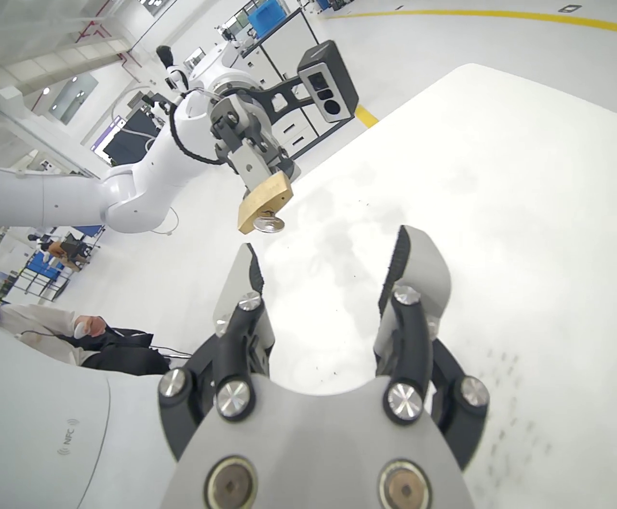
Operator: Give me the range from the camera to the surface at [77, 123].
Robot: 4070 mm
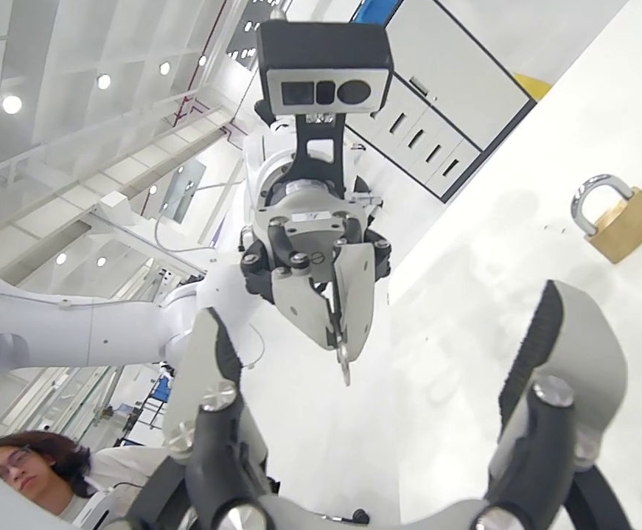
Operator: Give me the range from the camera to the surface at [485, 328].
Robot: 307 mm
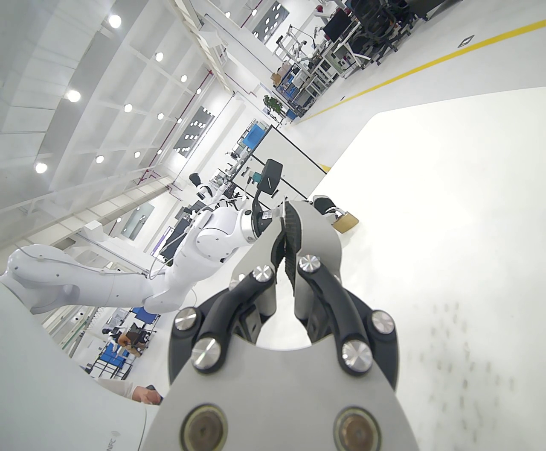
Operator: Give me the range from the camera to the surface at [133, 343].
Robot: 4050 mm
